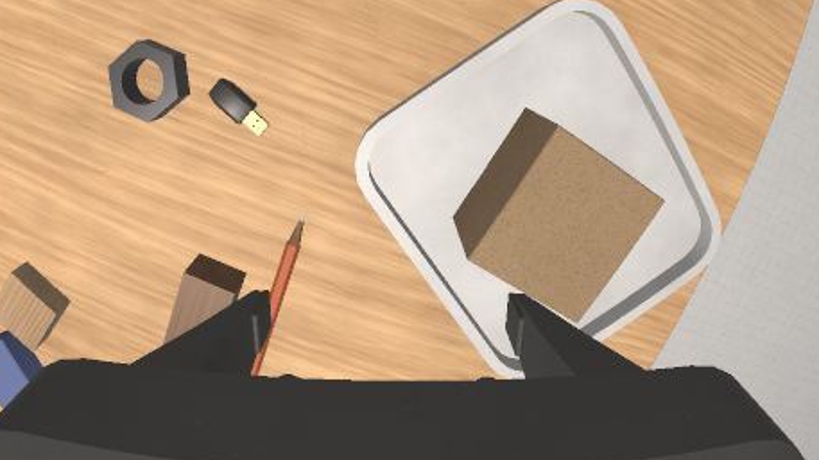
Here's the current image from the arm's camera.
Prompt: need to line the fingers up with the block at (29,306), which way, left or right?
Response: Left

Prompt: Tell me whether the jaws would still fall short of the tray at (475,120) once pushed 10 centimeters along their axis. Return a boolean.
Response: True

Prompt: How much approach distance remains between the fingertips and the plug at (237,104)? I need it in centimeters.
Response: 15.0 centimeters

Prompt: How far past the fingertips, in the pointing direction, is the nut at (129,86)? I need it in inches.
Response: 5.9 inches

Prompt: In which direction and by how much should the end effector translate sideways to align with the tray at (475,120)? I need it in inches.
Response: Right by 1.8 inches

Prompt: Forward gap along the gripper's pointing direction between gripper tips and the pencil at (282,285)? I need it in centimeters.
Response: 15.3 centimeters

